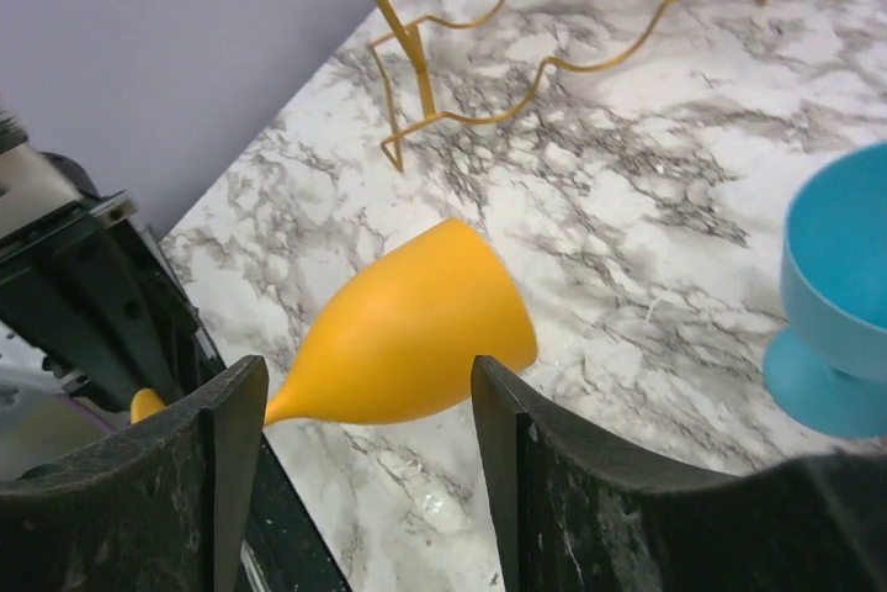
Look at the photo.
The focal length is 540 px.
### Does reaching the blue cup at <838, 354> mean moving the hand left or right?
Horizontally, the blue cup at <838, 354> is offset from the gripper to the right.

### what's the forward distance to the blue cup at <838, 354> from the fingertips along the gripper's pointing direction
In the gripper's forward direction, the gap from the tips to the blue cup at <838, 354> measures 3.8 centimetres.

